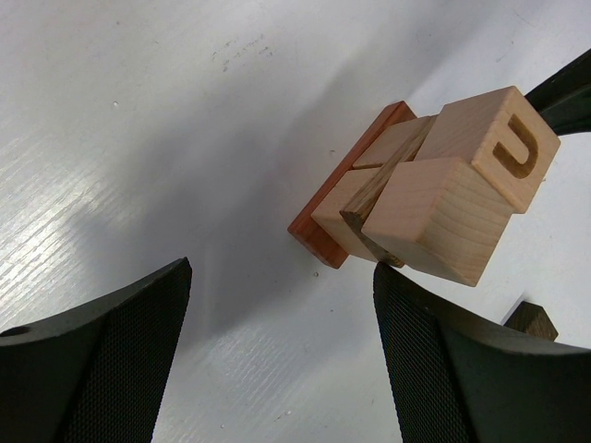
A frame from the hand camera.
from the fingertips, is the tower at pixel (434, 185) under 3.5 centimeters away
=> No
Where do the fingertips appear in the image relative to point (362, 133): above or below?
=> Below
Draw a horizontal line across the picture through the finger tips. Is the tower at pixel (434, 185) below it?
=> No
